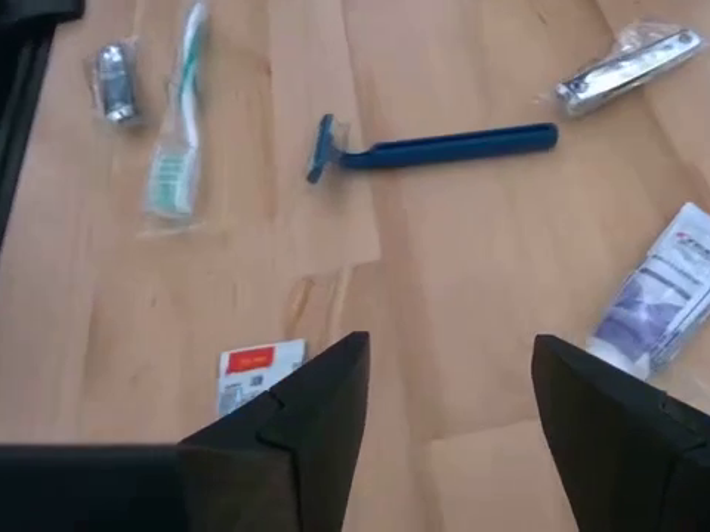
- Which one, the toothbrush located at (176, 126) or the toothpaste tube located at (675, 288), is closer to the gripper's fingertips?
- The toothpaste tube.
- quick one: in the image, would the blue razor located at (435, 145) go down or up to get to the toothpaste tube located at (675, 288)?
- Down.
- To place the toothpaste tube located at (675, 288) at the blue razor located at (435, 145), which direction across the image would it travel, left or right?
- Left.
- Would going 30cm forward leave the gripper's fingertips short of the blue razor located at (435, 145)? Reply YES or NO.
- NO.
